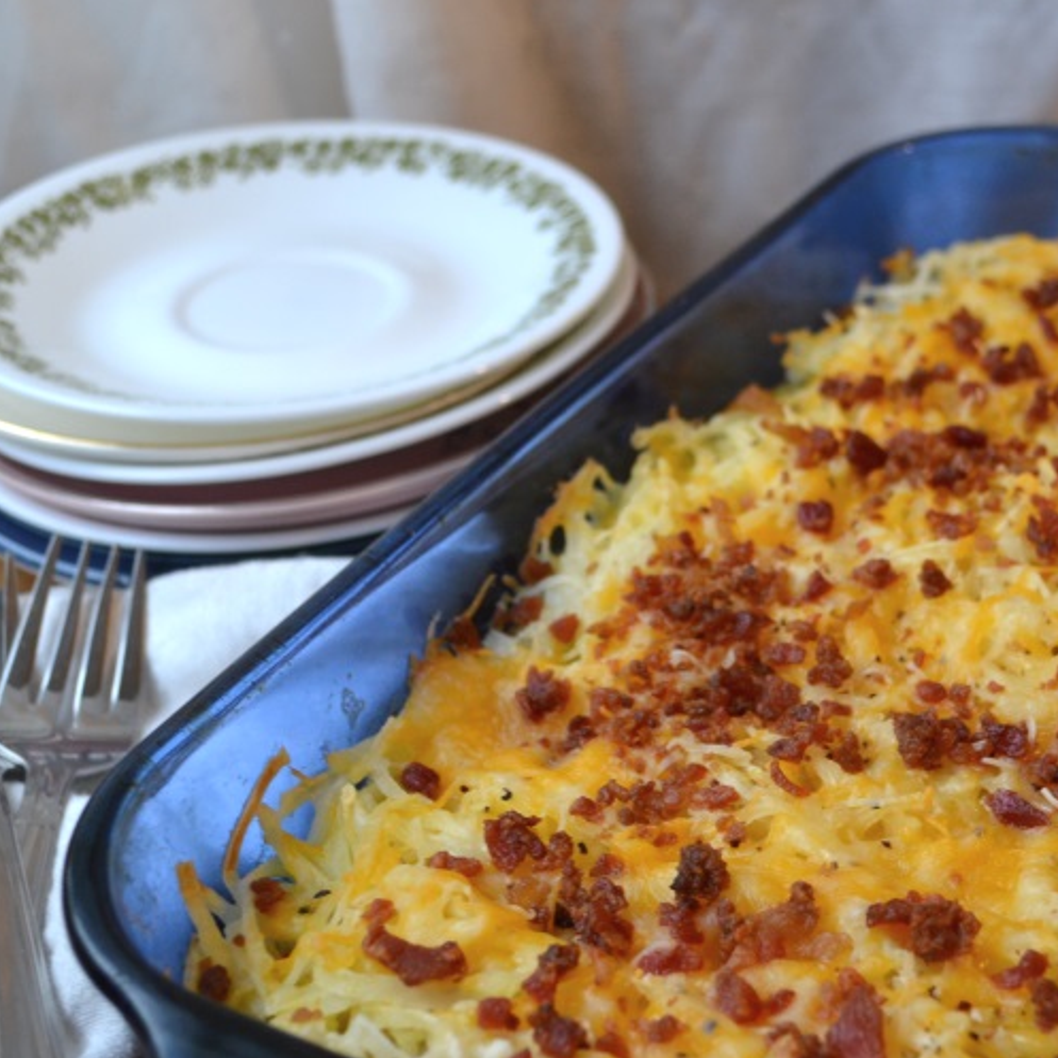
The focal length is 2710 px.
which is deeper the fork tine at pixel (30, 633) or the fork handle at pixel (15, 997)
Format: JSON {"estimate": "fork tine"}
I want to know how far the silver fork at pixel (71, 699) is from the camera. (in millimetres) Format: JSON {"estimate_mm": 600}
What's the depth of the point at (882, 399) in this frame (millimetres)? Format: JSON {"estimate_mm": 665}
